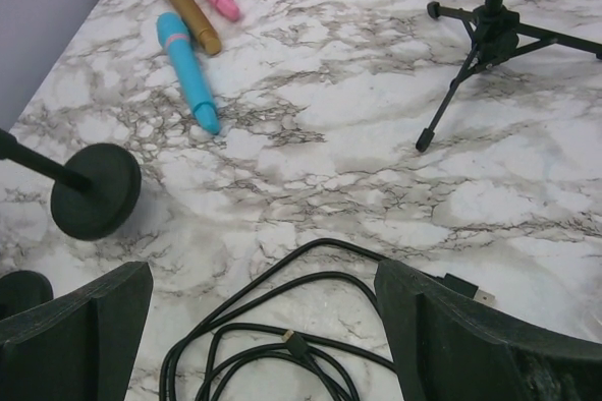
Along the line the hand is pointing, how far ahead of the fingertips does the stand located at 494,38 lie in m? Leave out the unit. 0.268
what sideways move puts the gripper in line with the stand located at 494,38 in m? 0.201 right
